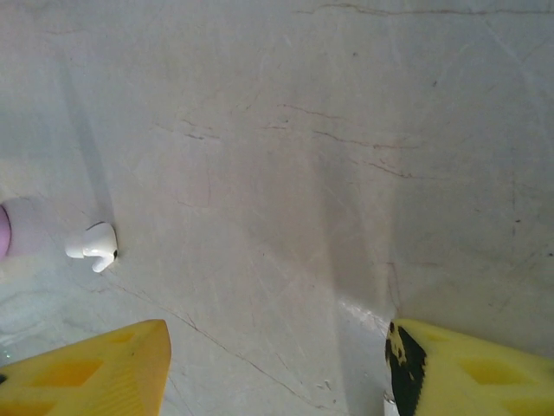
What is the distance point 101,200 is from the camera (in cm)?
17.3

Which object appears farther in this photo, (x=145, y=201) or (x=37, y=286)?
(x=37, y=286)

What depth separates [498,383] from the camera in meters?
0.068

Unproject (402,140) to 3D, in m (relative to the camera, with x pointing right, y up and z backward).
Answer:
(0.032, 0.017, -0.083)

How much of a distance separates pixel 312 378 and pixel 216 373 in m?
0.049

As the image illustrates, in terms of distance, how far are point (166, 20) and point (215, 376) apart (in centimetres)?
14.2

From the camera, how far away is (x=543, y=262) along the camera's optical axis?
0.071 meters

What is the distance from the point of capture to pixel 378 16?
8.1cm

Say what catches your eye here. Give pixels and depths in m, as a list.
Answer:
- white earbud (93, 245): 0.161 m

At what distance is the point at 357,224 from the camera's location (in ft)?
0.308

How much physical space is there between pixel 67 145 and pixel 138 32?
0.085m

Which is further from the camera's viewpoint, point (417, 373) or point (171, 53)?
point (171, 53)

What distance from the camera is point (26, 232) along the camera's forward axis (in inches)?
9.55

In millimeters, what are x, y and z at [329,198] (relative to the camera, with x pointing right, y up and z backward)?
(16, 3, -98)

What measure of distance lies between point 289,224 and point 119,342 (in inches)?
2.22

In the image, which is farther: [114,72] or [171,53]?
[114,72]

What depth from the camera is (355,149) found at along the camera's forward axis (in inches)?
3.57

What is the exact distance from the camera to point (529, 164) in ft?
0.228
